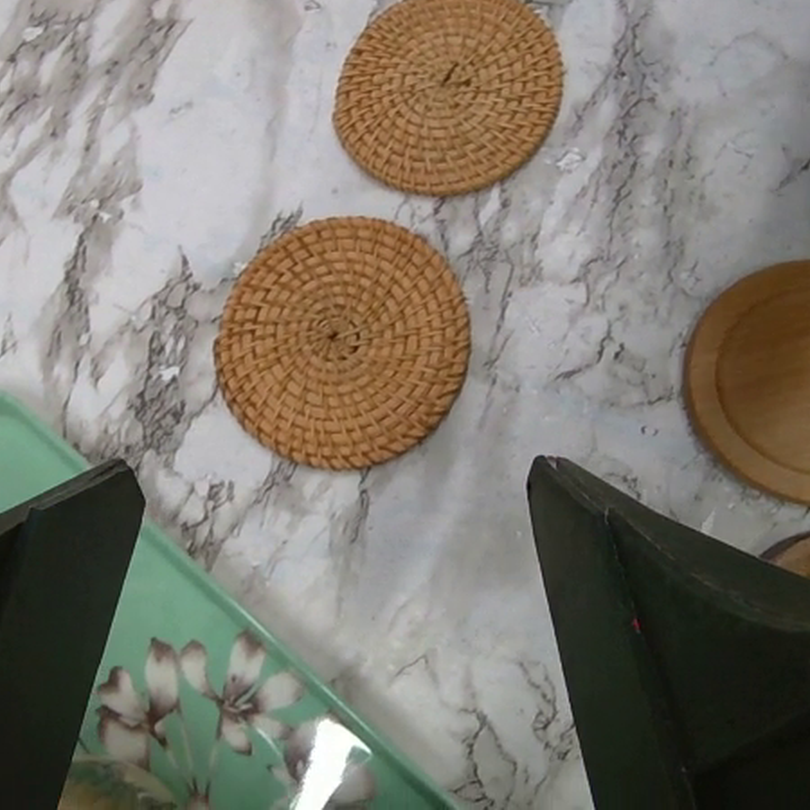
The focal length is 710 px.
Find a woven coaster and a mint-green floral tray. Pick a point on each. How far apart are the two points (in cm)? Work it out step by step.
Woven coaster: at (342, 342), depth ≈ 29.0 cm
Mint-green floral tray: at (202, 701), depth ≈ 27.5 cm
Gap across the image ≈ 15.1 cm
Depth gap = 29.0 - 27.5 = 1.5 cm
Distance = sqrt(gap across the image^2 + depth gap^2) = sqrt(15.1^2 + 1.5^2) = 15.2 cm
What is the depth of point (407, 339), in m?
0.285
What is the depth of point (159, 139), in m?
0.334
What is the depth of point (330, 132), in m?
0.316
